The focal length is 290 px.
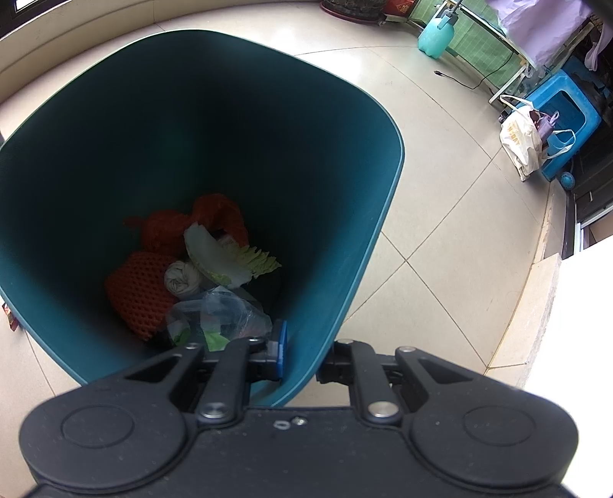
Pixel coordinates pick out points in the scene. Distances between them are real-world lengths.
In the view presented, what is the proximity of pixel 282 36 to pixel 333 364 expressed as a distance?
96.4cm

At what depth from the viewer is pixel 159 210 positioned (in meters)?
0.30

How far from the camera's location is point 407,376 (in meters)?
0.08

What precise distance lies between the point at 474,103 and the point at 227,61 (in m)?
1.17

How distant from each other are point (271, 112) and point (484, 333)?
545mm

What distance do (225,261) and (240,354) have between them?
239mm

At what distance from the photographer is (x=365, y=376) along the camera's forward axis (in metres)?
0.07

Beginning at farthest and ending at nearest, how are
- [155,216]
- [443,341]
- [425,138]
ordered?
[425,138]
[443,341]
[155,216]

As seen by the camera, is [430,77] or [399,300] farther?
[430,77]

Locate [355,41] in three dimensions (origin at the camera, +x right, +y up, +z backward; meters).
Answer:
(0.196, 0.816, -0.801)

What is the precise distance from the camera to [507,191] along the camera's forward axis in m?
0.69

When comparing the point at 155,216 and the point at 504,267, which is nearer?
the point at 155,216

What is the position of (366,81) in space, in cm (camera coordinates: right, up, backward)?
(18.6, 52.3, -68.6)

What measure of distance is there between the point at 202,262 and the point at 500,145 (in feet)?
3.54

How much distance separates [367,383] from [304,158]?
0.19 metres

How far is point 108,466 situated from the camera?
3.1 centimetres

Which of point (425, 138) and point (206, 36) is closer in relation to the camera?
point (206, 36)

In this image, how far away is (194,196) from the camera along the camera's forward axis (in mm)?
320

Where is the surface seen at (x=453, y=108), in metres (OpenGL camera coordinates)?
(0.534, 0.542, -0.788)

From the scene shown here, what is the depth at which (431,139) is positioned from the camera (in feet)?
2.15

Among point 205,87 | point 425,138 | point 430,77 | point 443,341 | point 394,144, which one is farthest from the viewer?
point 430,77

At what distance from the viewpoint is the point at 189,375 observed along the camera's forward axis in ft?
0.24

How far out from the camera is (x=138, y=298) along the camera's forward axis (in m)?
0.28
